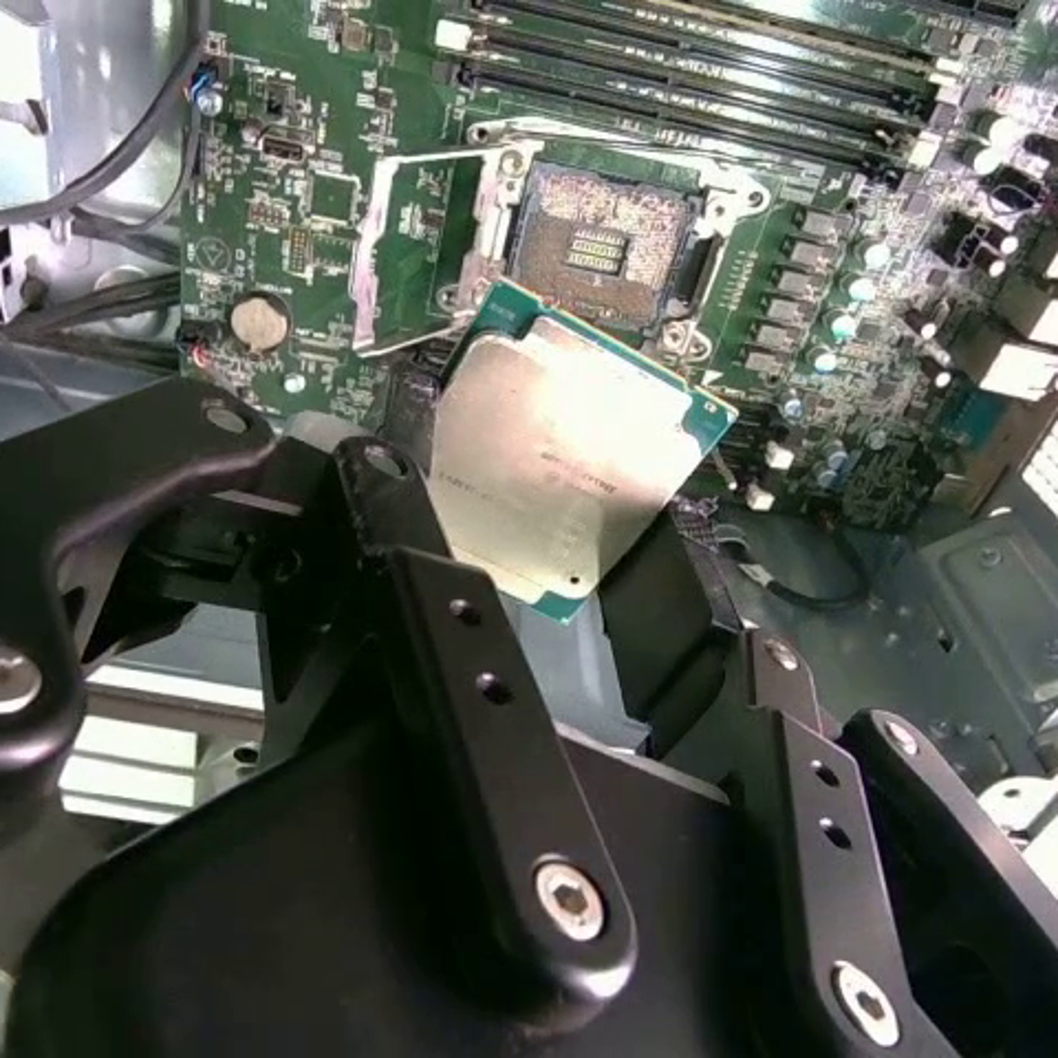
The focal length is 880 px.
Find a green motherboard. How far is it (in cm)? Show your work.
Pixel: (781, 197)
Edge pixels: (186, 264), (1026, 264)
Span in pixels = 1026 - 186 = 840 px
Physical span: about 29.4 cm
Depth = focal length * physical span / span in pixels = 880 * 29.4 / 840 = 30.8 cm
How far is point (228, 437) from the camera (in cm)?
10.3
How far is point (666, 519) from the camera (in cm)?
14.8
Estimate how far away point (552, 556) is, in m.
0.155
